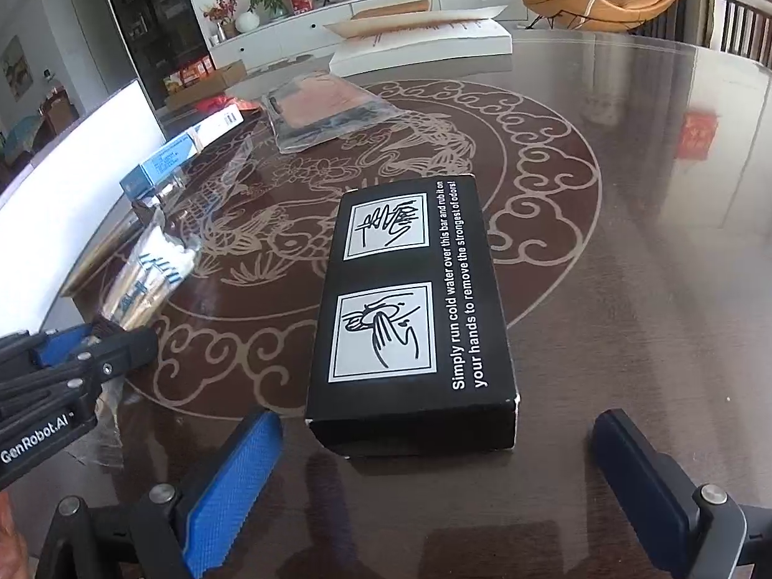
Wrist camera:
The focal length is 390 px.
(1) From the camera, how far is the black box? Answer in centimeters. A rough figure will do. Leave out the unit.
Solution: 12
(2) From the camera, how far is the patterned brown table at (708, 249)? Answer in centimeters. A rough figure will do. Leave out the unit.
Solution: 16
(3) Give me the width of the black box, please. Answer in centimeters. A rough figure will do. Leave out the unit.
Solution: 6
